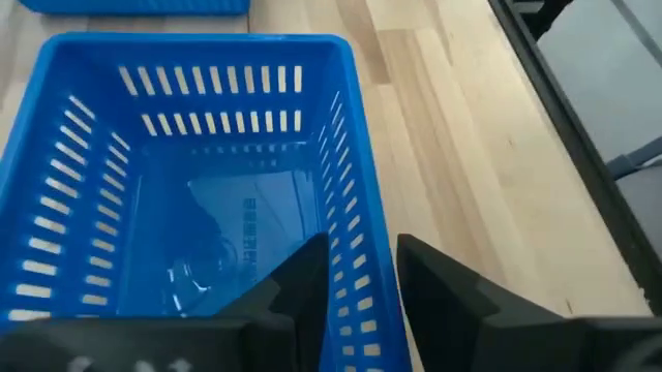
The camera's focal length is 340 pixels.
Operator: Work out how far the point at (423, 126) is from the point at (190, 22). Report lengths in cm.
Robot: roughly 17.8 cm
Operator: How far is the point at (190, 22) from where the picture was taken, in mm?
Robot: roughly 234 mm
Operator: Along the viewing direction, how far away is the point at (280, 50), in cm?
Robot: roughly 14.7 cm
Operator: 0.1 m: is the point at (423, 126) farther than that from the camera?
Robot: yes
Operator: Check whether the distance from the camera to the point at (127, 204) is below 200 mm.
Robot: yes
